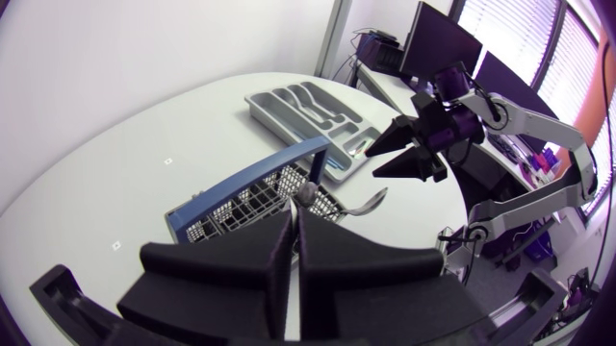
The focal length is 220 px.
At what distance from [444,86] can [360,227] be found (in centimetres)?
31.9

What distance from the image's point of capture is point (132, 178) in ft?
1.268

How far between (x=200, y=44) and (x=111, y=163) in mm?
477

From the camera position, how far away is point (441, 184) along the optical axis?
23.29 inches

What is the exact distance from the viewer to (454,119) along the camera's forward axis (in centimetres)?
27.2

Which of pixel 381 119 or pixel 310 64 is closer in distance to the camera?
pixel 381 119

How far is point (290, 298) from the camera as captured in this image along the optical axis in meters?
0.302

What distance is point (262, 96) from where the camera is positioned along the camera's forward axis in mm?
637

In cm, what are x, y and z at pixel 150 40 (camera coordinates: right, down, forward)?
(-42.9, -33.6, 45.7)

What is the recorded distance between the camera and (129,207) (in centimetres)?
33.8

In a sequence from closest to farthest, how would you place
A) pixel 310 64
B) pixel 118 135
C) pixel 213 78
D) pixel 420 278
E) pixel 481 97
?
pixel 420 278 → pixel 481 97 → pixel 118 135 → pixel 213 78 → pixel 310 64

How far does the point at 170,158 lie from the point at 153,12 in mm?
421

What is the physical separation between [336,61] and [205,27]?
3.300 ft

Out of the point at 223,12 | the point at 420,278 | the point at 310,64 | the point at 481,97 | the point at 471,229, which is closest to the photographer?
the point at 420,278

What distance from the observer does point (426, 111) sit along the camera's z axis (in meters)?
0.259

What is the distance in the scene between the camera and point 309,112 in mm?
666

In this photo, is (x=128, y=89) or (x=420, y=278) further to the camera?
(x=128, y=89)

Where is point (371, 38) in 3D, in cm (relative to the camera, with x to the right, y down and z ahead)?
(44.9, -73.7, 116.7)

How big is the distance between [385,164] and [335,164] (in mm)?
245

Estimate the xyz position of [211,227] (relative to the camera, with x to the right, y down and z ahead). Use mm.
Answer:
(-109, 88, 246)

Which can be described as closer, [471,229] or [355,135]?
[471,229]

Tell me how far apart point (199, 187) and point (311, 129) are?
1.050 ft

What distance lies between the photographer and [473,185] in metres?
1.831
